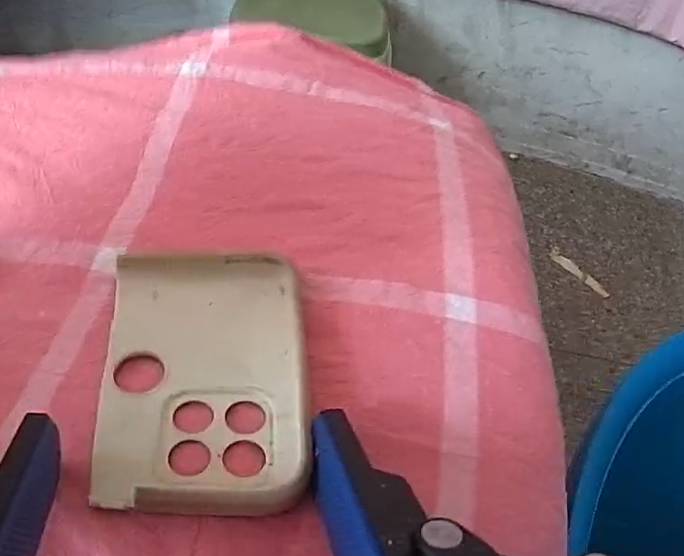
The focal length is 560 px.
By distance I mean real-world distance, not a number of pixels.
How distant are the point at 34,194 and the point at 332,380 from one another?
0.121 m

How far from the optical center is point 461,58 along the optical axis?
3.133 feet

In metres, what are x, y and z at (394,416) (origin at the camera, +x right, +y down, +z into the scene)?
(0.013, 0.032, 0.129)

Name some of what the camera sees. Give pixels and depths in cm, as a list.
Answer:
- beige phone case [202,382]: 12.4 cm

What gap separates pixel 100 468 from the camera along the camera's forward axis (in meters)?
0.107

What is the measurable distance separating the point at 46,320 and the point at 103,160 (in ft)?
0.231

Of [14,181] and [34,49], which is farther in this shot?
[34,49]

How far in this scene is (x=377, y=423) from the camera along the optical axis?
127 mm

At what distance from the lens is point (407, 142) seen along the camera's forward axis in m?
0.207

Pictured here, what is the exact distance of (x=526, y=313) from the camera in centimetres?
16.5

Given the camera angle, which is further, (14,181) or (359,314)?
(14,181)

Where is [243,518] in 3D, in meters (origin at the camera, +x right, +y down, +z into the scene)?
(-0.018, 0.049, 0.106)

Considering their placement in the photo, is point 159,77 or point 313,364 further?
point 159,77

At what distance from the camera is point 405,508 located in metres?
0.089

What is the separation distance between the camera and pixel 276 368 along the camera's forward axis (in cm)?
12.8

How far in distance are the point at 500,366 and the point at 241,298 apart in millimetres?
72

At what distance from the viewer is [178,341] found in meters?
0.130

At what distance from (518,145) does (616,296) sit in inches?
14.21
